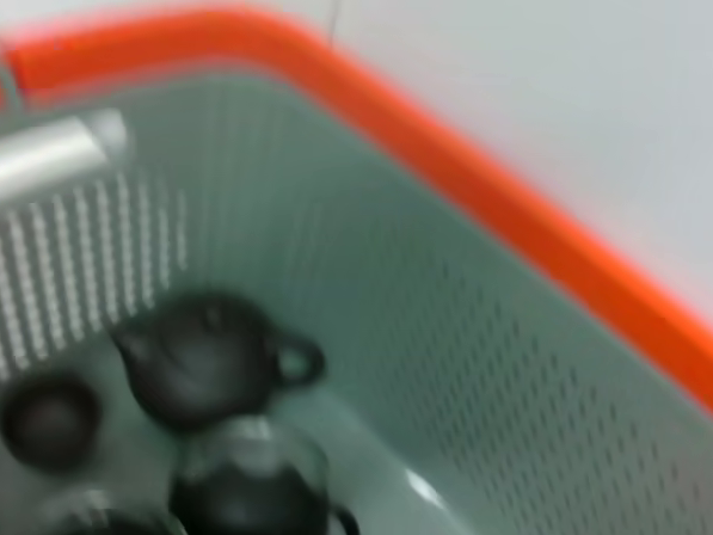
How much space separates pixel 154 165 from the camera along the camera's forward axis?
13.57 inches

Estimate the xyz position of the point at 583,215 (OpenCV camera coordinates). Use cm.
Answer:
(8.8, -2.0, 28.2)

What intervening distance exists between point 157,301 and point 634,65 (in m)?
0.274

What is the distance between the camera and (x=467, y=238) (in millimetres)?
303

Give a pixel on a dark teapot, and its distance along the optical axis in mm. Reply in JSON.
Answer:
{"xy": [210, 361], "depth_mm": 369}

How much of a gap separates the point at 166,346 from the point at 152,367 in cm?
1.2

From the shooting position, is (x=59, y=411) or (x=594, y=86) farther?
(x=59, y=411)

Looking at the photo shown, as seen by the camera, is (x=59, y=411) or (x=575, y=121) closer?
(x=575, y=121)

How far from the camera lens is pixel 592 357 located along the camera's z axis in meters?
0.286

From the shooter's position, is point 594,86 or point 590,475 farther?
point 590,475

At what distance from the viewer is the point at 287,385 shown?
1.360 ft

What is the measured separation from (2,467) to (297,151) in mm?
212

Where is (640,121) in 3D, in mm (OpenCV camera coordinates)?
(101, -52, 257)

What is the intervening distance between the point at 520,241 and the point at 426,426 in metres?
0.138

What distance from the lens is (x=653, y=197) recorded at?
26.5cm

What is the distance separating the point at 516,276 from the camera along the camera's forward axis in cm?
29.4

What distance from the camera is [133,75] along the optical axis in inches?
11.96

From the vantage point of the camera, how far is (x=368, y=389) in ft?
1.325
